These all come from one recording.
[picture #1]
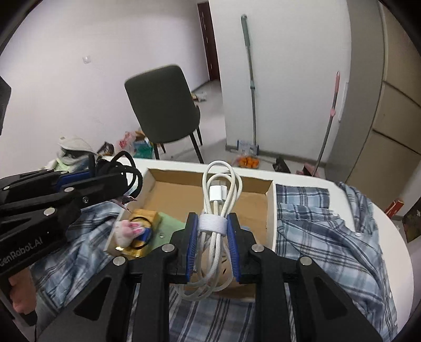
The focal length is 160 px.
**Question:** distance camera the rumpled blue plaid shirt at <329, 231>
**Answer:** I'd say 7.5 inches.

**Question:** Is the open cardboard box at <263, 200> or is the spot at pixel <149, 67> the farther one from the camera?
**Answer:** The spot at pixel <149, 67> is deeper.

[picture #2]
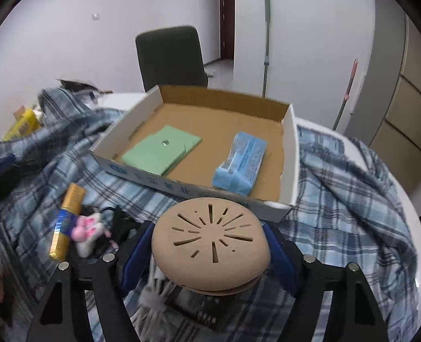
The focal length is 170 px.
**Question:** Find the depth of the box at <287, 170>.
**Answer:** 7.2 inches.

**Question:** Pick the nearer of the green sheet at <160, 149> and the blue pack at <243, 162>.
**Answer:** The blue pack is closer to the camera.

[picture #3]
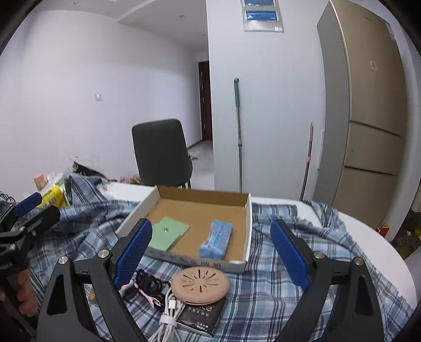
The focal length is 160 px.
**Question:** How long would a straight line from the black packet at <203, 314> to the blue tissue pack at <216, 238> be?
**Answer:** Roughly 5.4 inches in a straight line.

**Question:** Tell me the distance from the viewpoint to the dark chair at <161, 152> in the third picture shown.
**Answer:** 42.1 inches from the camera.

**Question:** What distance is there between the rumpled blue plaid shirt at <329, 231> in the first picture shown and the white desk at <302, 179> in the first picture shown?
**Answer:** Somewhere around 5.4 inches.

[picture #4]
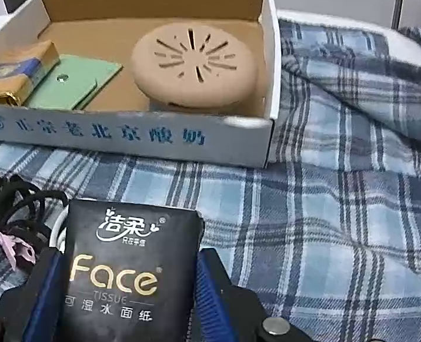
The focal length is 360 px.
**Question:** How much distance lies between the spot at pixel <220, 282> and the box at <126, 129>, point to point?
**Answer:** Roughly 4.9 inches in a straight line.

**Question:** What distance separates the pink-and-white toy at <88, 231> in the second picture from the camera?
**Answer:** Close to 5.0 inches.

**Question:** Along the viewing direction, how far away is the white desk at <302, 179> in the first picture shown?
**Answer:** I'd estimate 11.8 inches.

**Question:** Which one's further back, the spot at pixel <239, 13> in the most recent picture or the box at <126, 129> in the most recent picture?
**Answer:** It's the spot at pixel <239, 13> in the most recent picture.

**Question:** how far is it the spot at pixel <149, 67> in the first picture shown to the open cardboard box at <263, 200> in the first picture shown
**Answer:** I get 95.5 inches.

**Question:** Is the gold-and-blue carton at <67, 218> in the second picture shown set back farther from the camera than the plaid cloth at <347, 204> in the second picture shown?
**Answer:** no

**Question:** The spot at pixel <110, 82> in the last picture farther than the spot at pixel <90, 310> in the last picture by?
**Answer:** It's 6.6 inches deeper.

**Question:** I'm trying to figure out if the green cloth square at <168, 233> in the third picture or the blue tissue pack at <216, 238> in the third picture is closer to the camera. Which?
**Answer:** The blue tissue pack is nearer.

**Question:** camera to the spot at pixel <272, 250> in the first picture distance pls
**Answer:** Looks like 6.9 inches.

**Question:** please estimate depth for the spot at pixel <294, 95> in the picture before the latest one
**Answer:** It's 39.5 inches away.

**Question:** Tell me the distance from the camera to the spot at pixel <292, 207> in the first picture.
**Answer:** Maybe 10.1 inches.

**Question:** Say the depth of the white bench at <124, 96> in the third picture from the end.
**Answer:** 15.6 inches.

